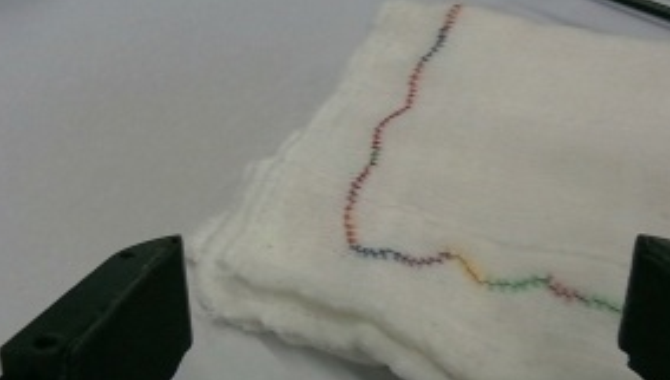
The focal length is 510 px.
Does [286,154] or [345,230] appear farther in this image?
[286,154]

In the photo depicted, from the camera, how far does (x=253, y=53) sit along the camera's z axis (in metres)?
0.243

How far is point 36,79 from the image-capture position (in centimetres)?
26.2

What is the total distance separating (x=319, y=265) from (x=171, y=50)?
16.1cm

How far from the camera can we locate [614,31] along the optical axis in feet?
0.682

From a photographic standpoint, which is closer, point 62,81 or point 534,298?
point 534,298

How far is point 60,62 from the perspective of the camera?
0.268 m

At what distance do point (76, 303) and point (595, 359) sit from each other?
108mm

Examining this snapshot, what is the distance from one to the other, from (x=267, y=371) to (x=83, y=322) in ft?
0.279

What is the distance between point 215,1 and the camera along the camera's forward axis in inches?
11.02

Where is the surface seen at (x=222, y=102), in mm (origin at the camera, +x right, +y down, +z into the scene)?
(-47, -37, 224)

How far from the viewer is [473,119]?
16.7 cm

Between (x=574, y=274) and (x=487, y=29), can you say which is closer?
(x=574, y=274)

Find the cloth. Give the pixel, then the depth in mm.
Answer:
(520, 178), 150 mm

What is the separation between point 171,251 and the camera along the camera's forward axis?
0.287ft

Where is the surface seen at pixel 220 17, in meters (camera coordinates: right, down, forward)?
(-0.057, -0.087, 0.269)

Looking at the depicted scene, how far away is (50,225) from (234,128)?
78 millimetres

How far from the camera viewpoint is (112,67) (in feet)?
0.842
